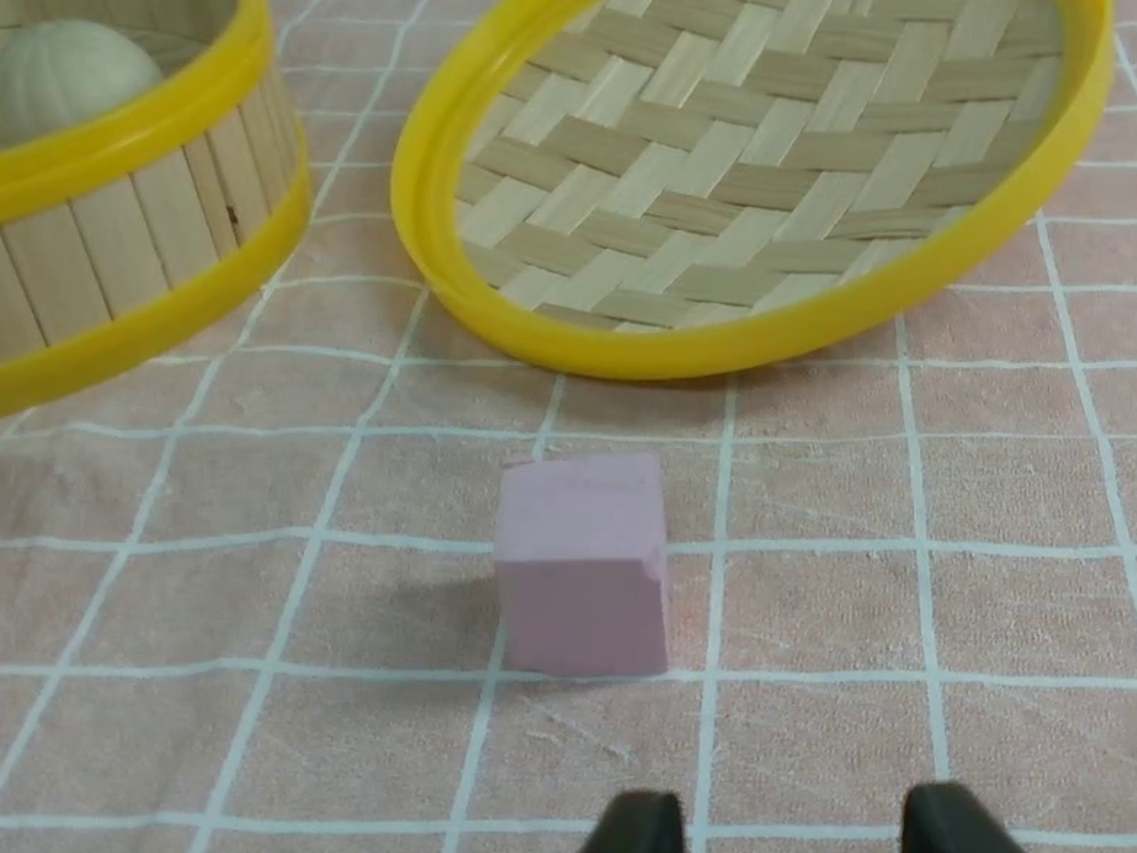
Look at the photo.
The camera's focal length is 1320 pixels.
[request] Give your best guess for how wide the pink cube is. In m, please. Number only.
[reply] 0.034
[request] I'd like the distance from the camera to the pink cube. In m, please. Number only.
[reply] 0.267
